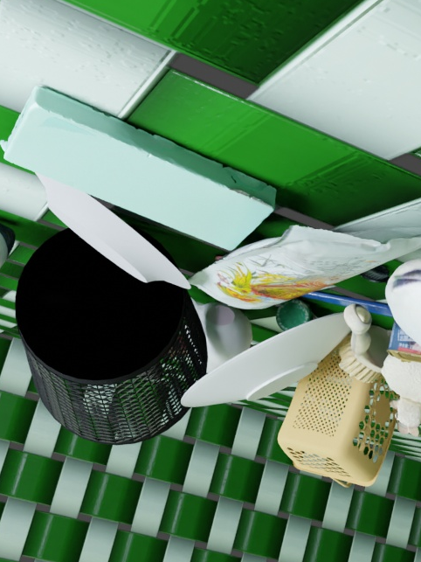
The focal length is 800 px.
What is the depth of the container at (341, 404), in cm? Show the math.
Opposite edges: (349, 335), (296, 468)
Physical span ~ 19.2 cm
Apparent span = sqrt((349 - 296)**2 + (468 - 335)**2) = 143 px
Depth = focal length * physical span / apparent span = 800 * 19.2 / 143 = 107.4 cm
